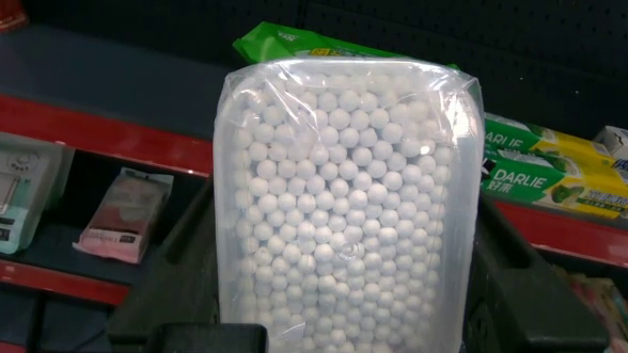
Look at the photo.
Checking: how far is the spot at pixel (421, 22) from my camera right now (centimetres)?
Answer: 55.9 centimetres.
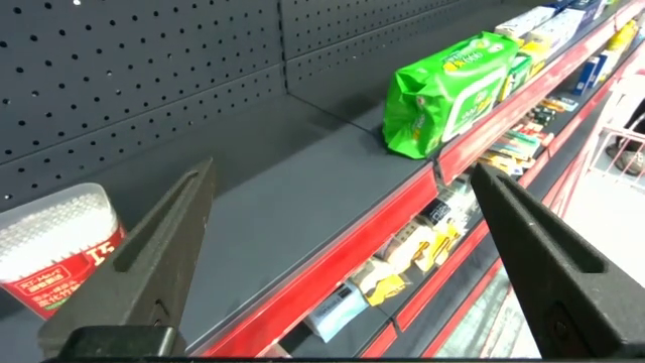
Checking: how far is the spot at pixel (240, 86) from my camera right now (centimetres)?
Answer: 55.9 centimetres.
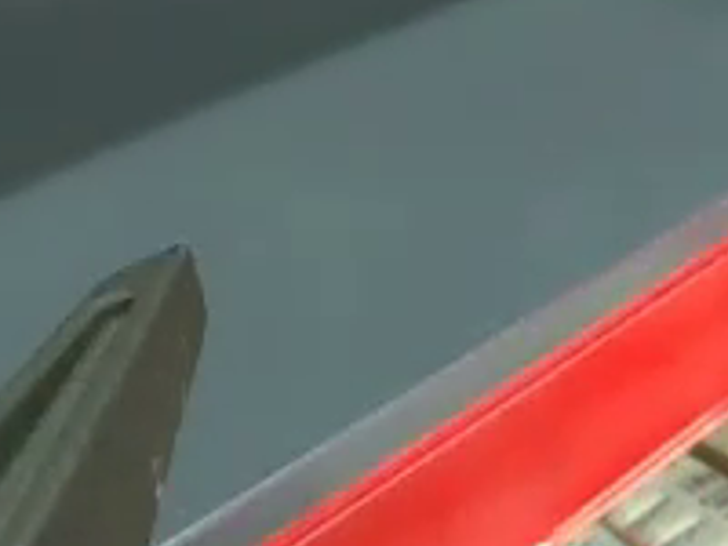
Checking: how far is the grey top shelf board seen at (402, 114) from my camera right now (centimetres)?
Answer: 34.5 centimetres.
